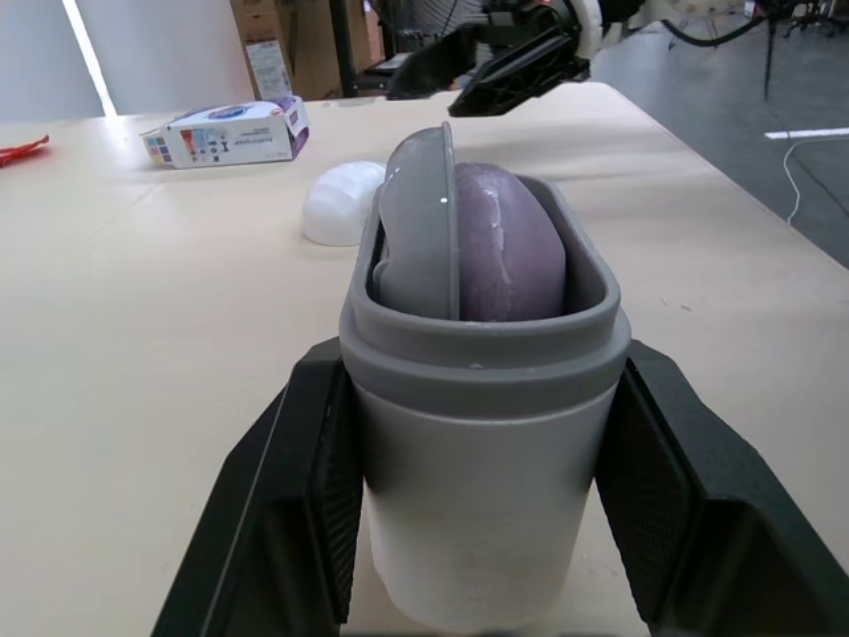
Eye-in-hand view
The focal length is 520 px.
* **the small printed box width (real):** 4.5 cm.
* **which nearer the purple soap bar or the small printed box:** The purple soap bar.
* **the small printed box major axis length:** 12.9 cm.
